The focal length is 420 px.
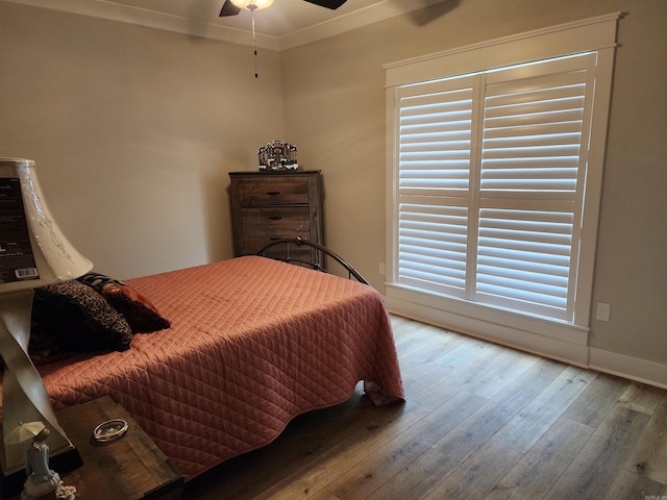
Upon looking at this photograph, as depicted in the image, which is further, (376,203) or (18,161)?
(376,203)

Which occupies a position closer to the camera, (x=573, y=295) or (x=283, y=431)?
(x=283, y=431)

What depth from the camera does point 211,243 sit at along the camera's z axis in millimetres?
4102

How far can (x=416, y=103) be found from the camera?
10.9 ft

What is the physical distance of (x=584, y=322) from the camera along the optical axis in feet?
8.89

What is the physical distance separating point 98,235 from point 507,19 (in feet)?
11.2

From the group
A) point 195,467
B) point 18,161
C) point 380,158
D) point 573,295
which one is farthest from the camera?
point 380,158

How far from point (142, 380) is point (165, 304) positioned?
0.70 meters

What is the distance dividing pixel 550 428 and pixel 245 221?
291cm

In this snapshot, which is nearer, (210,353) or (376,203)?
(210,353)

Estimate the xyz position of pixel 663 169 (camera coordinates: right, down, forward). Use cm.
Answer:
(183, -45, 232)

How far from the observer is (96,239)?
3379 millimetres

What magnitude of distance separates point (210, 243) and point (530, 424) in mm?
3104

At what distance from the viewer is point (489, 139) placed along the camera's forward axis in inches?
117

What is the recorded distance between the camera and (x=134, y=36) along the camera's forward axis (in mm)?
3410

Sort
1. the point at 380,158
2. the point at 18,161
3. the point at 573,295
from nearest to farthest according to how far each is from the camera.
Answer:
the point at 18,161 < the point at 573,295 < the point at 380,158

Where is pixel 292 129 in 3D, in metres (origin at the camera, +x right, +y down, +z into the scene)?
(-0.44, -1.29, 4.47)

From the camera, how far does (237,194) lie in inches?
154

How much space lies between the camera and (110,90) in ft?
11.0

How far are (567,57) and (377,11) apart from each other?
5.25ft

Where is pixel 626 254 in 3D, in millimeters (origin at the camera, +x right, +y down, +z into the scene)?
(1761, 28, 2508)

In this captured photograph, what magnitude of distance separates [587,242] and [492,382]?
3.49ft

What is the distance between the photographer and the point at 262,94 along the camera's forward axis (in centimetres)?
432
